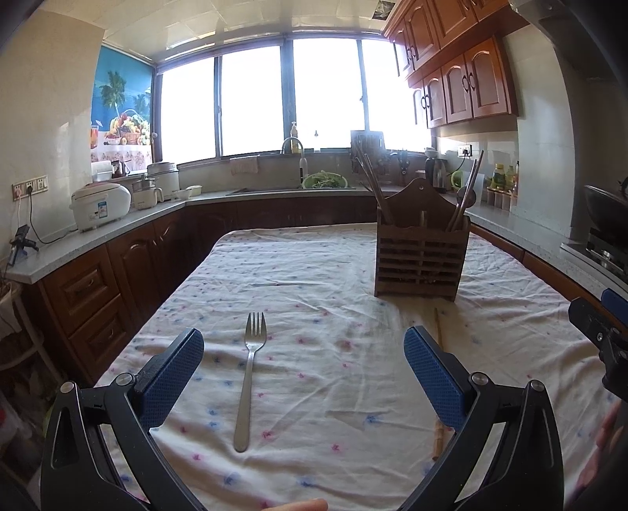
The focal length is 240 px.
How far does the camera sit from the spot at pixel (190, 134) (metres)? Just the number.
1.914
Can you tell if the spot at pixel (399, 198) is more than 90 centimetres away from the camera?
no
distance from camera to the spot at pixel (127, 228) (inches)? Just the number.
35.1
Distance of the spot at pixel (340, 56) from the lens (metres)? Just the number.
1.613
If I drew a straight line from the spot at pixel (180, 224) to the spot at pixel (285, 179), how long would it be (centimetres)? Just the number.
87.7
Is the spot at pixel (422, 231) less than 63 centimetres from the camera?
yes
